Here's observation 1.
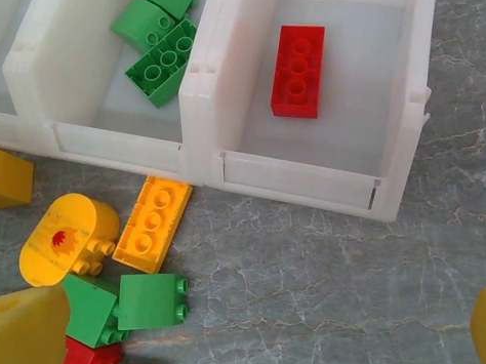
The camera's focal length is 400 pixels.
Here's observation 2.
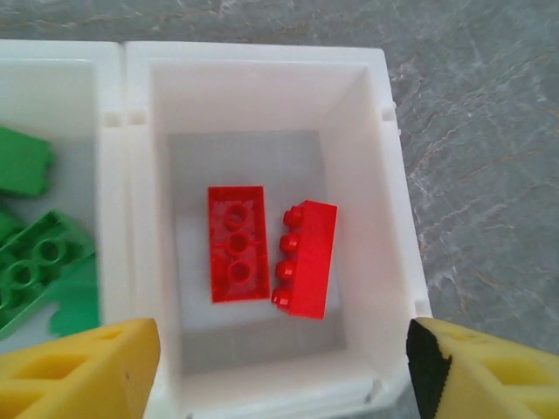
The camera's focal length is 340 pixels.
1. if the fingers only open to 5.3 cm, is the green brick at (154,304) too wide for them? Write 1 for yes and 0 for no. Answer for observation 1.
0
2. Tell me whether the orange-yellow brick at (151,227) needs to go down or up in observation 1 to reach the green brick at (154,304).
down
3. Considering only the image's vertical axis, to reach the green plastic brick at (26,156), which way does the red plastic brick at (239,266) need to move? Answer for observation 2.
up
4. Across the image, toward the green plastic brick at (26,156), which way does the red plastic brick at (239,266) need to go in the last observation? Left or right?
left
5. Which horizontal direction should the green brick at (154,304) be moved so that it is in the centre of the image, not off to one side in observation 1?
right
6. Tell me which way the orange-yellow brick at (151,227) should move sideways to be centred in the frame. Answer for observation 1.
right
